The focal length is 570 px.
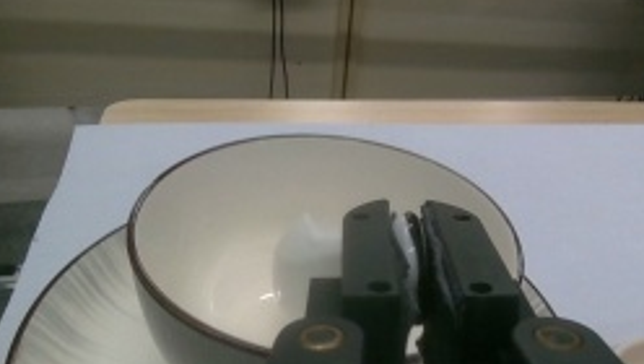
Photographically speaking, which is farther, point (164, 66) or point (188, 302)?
point (164, 66)

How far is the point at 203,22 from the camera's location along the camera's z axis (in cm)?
132.6

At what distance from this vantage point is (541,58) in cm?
156.2

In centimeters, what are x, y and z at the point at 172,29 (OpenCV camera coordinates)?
(-33.7, -34.3, 132.1)

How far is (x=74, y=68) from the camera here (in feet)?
4.33

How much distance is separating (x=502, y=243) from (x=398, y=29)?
4.471 ft

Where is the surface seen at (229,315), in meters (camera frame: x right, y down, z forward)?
(-0.032, 0.046, 0.195)

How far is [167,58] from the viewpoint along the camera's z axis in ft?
4.43

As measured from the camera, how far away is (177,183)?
0.19m

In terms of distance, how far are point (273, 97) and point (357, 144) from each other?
1258 millimetres

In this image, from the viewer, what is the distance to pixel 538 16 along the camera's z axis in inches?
59.19

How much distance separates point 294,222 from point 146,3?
1.21 m

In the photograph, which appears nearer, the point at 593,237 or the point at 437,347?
the point at 437,347

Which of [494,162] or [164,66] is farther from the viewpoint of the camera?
[164,66]

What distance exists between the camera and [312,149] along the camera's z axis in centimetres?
21.4

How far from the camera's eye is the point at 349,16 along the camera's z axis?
1404mm

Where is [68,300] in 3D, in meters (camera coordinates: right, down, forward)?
(-0.087, 0.041, 0.197)

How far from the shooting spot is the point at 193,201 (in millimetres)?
192

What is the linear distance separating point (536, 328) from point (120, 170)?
0.29 m

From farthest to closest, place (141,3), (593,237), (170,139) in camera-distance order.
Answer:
(141,3) > (170,139) > (593,237)

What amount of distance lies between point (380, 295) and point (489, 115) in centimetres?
45.0

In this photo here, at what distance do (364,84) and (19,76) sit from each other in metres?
0.82

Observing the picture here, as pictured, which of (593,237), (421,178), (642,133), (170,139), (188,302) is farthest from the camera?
(642,133)
